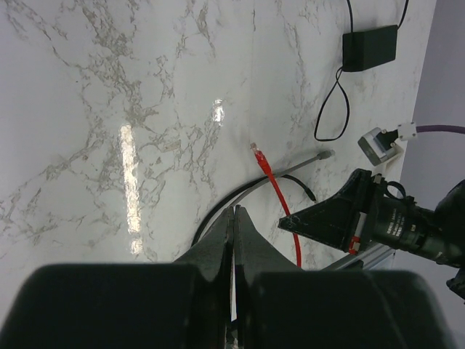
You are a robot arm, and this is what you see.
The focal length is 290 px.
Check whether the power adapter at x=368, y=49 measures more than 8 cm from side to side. no
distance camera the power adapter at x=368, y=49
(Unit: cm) Close to 44.1 cm.
